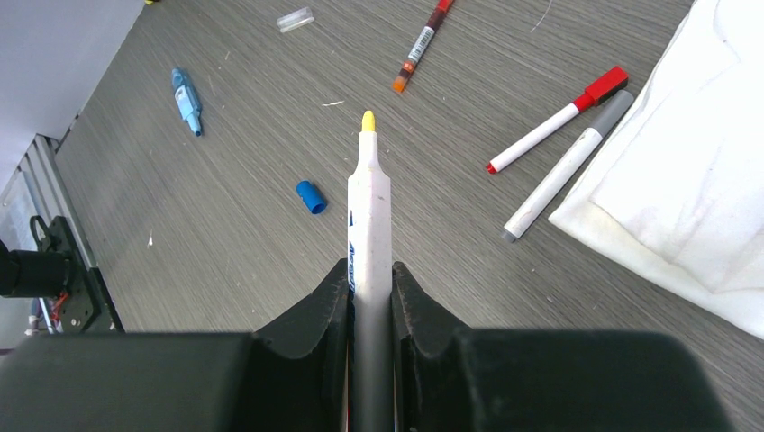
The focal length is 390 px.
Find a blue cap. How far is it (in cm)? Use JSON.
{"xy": [311, 197], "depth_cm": 35.0}
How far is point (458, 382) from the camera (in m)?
0.036
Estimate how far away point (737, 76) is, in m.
0.205
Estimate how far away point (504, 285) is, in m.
0.272
